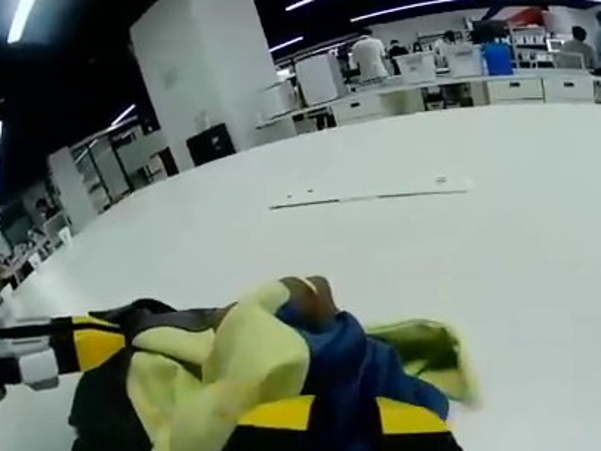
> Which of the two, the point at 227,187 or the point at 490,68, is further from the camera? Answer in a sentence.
The more distant is the point at 490,68.
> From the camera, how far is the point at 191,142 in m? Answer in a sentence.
It's roughly 2.765m from the lens.
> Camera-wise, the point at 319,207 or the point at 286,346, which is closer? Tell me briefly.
the point at 286,346
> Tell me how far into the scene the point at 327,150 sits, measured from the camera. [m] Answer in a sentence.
It's roughly 0.686m from the lens.
